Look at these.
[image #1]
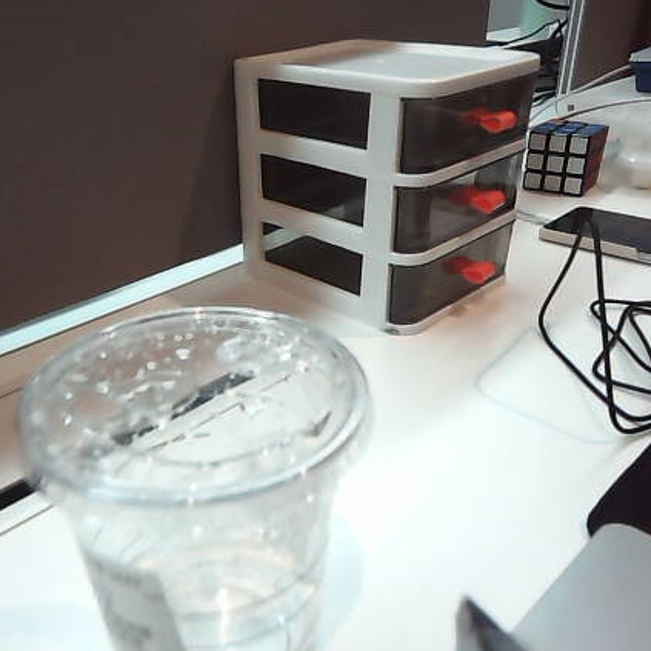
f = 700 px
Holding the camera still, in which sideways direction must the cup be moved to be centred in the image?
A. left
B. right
B. right
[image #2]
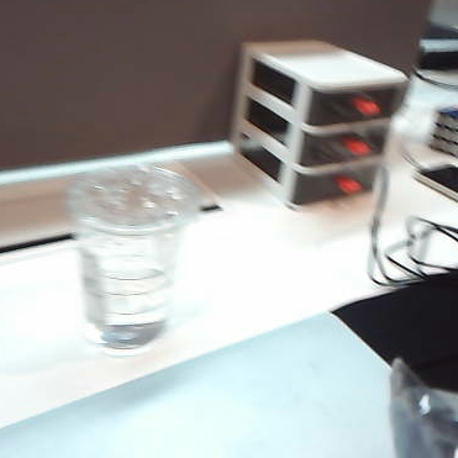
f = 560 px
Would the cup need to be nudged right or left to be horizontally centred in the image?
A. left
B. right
B. right
